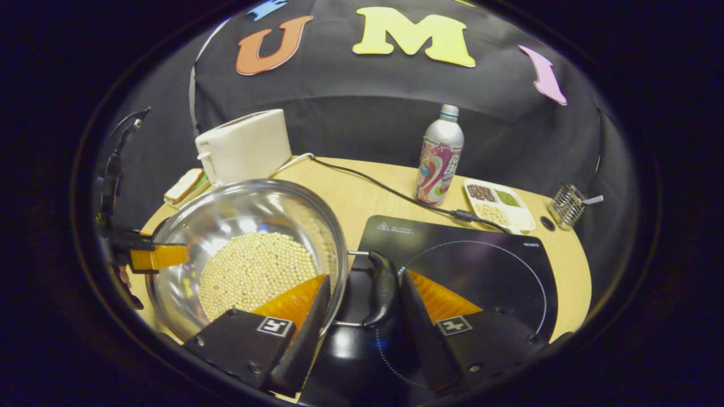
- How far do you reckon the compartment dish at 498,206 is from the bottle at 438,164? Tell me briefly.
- About 18.0 cm.
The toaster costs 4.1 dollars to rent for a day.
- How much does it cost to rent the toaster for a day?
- Renting the toaster for a day costs 4.1 dollars.
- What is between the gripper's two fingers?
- The black handle of the metal pan is between the gripper's fingers.
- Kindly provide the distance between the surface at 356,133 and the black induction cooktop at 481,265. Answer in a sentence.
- That's roughly 50.3 cm.
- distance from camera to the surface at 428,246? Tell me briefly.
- 18.5 cm, roughly.
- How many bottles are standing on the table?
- One bottle
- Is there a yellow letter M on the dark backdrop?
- Yes, there is
